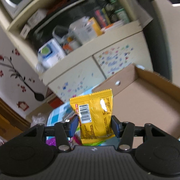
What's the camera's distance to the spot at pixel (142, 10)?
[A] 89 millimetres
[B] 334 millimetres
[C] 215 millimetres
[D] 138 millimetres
[B]
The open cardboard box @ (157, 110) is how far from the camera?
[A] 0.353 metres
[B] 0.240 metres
[B]
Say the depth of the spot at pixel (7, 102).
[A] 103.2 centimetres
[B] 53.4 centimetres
[A]
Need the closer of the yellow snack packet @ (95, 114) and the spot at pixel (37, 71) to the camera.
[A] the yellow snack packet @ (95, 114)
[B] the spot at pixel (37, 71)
[A]
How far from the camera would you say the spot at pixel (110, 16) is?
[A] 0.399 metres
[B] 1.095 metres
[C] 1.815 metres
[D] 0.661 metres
[A]
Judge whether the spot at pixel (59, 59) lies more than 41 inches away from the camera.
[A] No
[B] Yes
[A]
